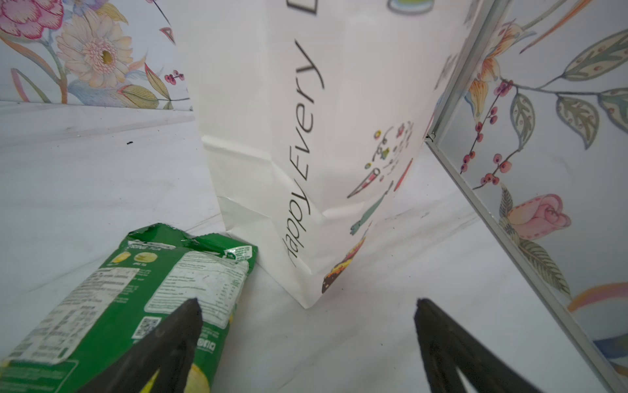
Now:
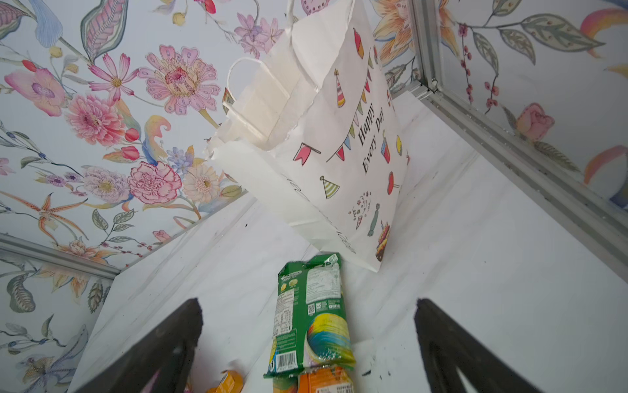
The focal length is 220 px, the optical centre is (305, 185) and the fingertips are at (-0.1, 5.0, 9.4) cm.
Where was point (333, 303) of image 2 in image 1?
[204, 335]
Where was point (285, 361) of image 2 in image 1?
out of view
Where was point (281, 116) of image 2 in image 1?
out of view
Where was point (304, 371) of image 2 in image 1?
out of view
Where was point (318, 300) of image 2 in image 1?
[173, 315]
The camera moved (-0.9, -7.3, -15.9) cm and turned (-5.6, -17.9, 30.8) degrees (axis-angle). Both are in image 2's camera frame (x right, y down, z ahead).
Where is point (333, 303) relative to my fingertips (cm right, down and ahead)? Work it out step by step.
In image 1: (204, 335)
Lens distortion: small, but non-square pixels can throw off triangulation
Depth ≈ 31.3 cm
Right of the camera ≈ 4.0 cm
Down from the camera ≈ 15.7 cm
From the fingertips = (right, down, depth) - fingertips = (4.0, 15.7, 31.3) - (-0.1, 5.0, 9.4) = (4.1, 10.7, 21.9) cm
Between the fingers? no
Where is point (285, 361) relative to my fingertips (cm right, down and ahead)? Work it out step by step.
In image 1: out of view, so can't triangulate
Depth ≈ 29.9 cm
Right of the camera ≈ -2.8 cm
Down from the camera ≈ 22.4 cm
From the fingertips = (right, down, depth) - fingertips = (-2.8, 22.4, 29.9) - (-0.1, 5.0, 9.4) = (-2.7, 17.4, 20.5) cm
Between the fingers? no
